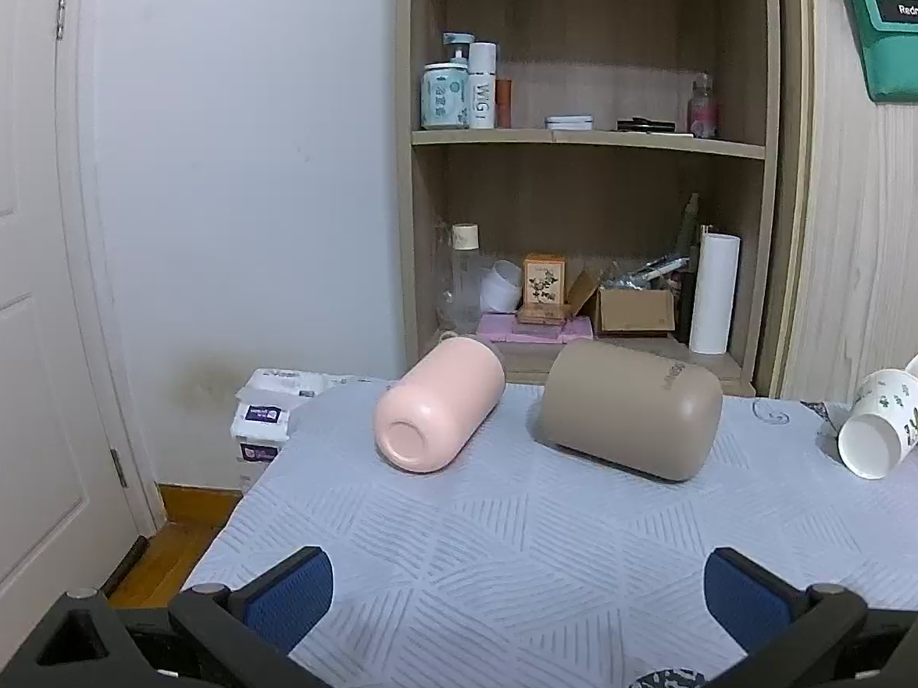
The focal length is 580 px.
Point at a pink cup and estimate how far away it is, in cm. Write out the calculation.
Pixel: (439, 408)
Edge pixels: (402, 376), (474, 433)
Span in pixels = √((474 − 402)² + (433 − 376)²) = 92 px
True span ≈ 6.1 cm
Depth = focal length × true span ÷ span in pixels = 580 × 6.1 ÷ 92 = 38.5 cm
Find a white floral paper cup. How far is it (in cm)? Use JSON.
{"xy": [886, 423], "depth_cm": 34.2}
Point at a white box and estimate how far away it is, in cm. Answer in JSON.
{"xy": [263, 423], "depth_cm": 91.6}
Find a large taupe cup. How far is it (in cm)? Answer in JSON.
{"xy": [626, 419], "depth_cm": 35.3}
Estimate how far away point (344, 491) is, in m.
0.348
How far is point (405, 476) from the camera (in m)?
0.363
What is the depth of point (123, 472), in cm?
126.7
